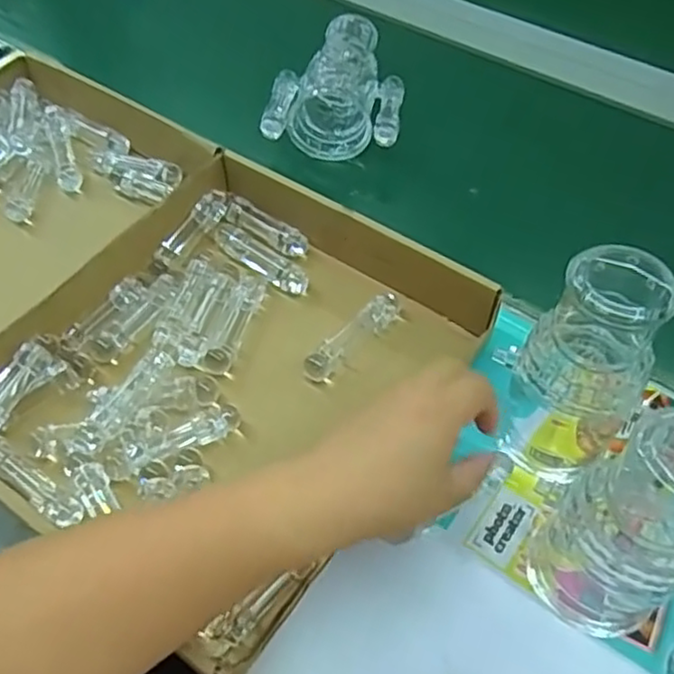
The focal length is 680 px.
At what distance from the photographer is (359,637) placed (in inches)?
16.29

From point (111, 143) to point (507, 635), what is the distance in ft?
1.804

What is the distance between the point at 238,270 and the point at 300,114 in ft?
0.670

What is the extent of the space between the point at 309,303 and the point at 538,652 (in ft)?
0.978

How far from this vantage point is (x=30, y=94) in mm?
668

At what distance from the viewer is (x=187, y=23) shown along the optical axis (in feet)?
4.213

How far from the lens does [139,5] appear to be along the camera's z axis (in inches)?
50.43

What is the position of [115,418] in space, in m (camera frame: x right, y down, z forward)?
(-0.153, 0.056, 0.470)

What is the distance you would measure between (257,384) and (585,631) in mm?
276

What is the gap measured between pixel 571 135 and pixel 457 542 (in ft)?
1.923

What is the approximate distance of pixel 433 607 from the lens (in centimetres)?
42.3

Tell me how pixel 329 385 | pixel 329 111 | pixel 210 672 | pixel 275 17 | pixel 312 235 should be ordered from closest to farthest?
1. pixel 210 672
2. pixel 329 385
3. pixel 312 235
4. pixel 329 111
5. pixel 275 17

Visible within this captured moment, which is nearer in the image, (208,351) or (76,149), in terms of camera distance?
(208,351)

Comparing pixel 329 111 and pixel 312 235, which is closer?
pixel 312 235

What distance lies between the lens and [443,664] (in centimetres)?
40.5

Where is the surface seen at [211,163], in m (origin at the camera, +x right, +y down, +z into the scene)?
(-0.106, -0.147, 0.582)

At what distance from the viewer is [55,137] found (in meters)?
0.650

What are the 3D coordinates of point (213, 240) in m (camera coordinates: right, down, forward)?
(-0.105, -0.082, 0.583)

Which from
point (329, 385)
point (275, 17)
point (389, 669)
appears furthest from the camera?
point (275, 17)

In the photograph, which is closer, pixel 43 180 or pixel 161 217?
pixel 161 217

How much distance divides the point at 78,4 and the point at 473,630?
1.317 metres

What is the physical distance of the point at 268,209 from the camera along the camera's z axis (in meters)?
0.603

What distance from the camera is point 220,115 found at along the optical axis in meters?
1.365
